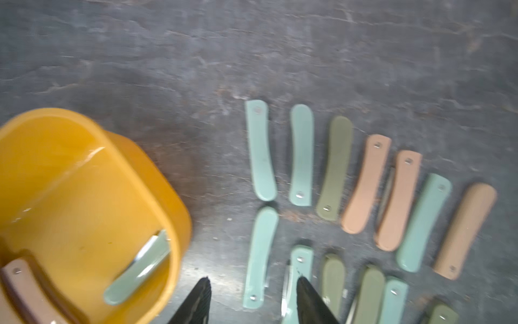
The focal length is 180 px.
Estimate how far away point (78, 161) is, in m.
0.19
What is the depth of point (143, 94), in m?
0.20
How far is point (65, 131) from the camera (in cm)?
15.0
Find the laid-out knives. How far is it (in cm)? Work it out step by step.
Position in the image: (364, 182)
Edge pixels: (350, 233), (381, 135)
Apparent size = √((381 − 350)² + (233 − 135)²) = 103 px
Actual size ≈ 10.1 cm
Distance = focal length × actual size ÷ apparent size = 180 × 10.1 ÷ 103 = 17.7 cm
